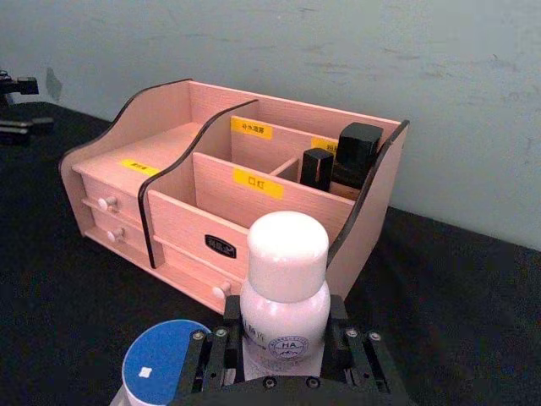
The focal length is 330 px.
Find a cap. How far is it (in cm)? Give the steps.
Position in the image: (288, 241)
Opposite edges: (288, 211), (288, 302)
Apparent size = 302 − 211 = 91 px
Real size ≈ 3.6 cm
Depth = focal length × real size ÷ apparent size = 330 × 3.6 ÷ 91 = 13.1 cm
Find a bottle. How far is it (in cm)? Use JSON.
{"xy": [284, 293], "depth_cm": 13.0}
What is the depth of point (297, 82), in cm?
44.8
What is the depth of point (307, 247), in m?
0.125
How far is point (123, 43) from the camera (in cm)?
57.8
